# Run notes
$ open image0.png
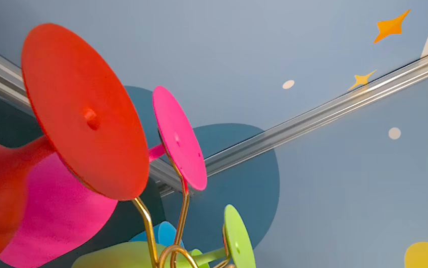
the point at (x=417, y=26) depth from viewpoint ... 68.3 cm
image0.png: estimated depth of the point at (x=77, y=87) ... 15.6 cm
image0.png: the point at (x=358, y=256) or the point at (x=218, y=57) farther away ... The point at (x=358, y=256)
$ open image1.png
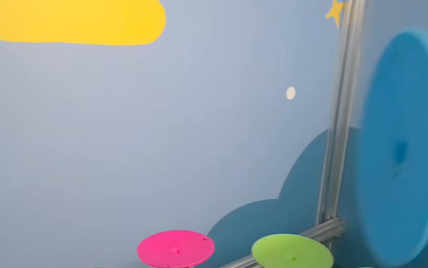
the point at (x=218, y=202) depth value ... 67.3 cm
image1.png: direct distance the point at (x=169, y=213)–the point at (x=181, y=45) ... 26.2 cm
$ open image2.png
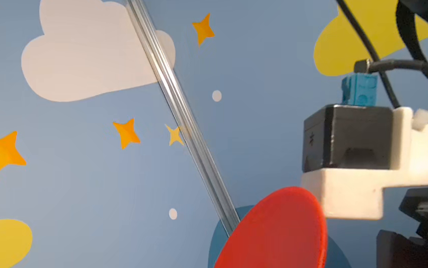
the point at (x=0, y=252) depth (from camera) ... 47.0 cm
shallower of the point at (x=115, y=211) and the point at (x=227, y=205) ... The point at (x=115, y=211)
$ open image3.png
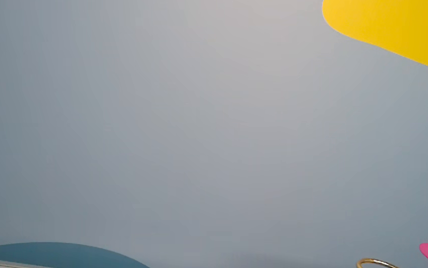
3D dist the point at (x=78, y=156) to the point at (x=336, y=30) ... 38.2 cm
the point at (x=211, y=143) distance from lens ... 50.0 cm
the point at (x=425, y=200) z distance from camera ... 58.1 cm
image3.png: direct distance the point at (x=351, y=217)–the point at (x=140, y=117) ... 37.8 cm
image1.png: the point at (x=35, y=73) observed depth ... 45.1 cm
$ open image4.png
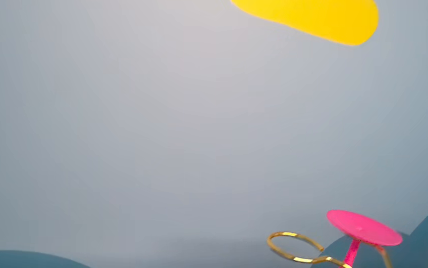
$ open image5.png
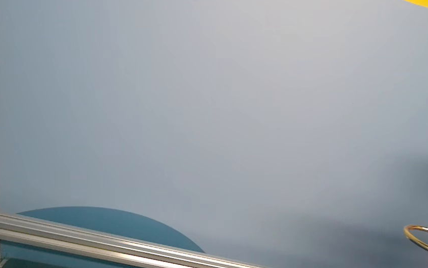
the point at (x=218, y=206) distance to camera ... 54.1 cm
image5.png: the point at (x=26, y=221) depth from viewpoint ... 49.6 cm
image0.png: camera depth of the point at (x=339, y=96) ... 82.6 cm
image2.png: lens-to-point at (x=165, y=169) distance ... 78.2 cm
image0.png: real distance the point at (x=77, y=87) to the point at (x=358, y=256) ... 74.0 cm
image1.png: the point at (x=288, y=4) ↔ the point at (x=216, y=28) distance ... 17.3 cm
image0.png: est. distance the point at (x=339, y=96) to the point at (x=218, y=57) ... 36.5 cm
